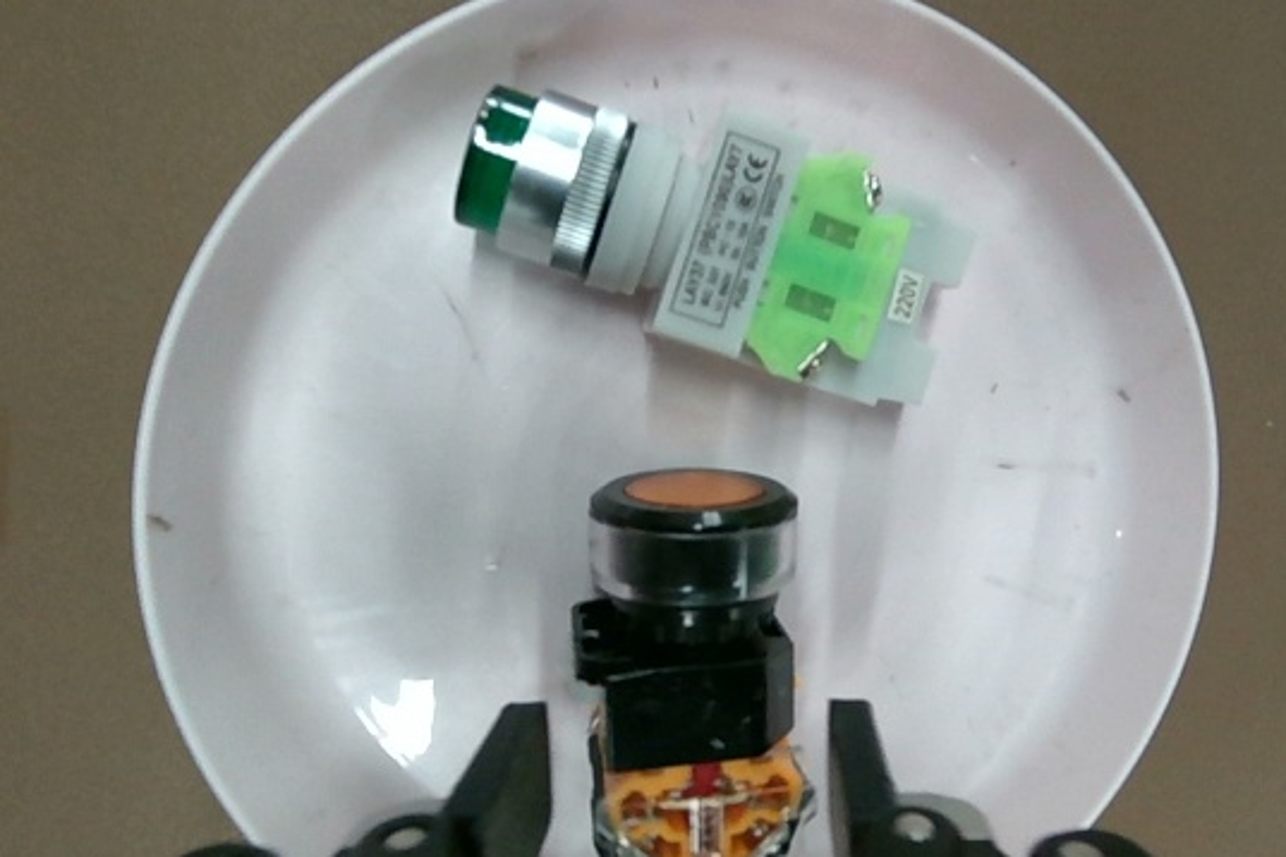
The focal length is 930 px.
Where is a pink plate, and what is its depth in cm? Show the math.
Position in the image: (262, 415)
Opposite edges: (135, 459), (1217, 459)
Apparent span = 1217 - 135 = 1082 px
Physical span ~ 18.5 cm
Distance from the camera = focal length * physical span / apparent span = 930 * 18.5 / 1082 = 15.9 cm
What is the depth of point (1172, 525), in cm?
18.1
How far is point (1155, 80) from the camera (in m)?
0.187
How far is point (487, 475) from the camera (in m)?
0.166
